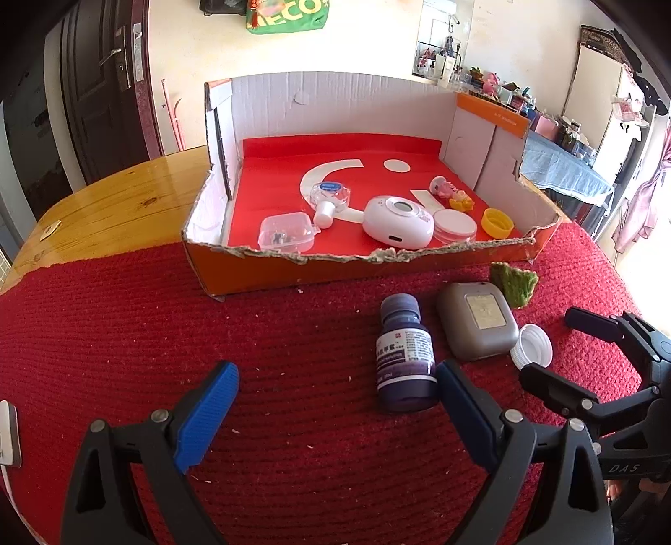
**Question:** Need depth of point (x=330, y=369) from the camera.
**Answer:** Approximately 12.8 cm.

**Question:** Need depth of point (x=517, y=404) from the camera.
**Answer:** Approximately 11.4 cm.

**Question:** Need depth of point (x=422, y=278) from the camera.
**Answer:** Approximately 17.0 cm.

